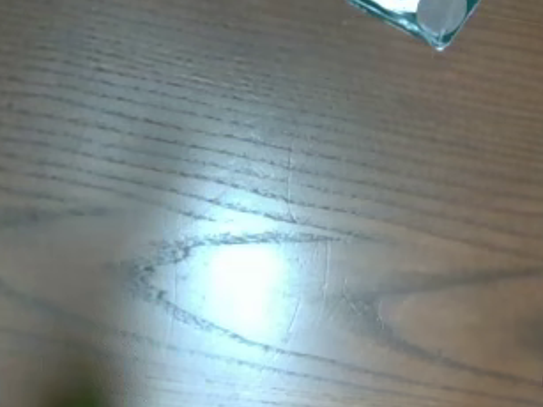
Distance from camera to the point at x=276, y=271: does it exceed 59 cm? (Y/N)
N
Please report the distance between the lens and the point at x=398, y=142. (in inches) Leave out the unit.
9.9
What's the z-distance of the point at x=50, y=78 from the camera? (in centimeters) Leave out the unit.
23.1
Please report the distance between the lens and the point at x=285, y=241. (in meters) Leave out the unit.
0.273
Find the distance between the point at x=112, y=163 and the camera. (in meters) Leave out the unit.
0.251
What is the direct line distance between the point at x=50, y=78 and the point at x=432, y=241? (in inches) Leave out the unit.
7.3
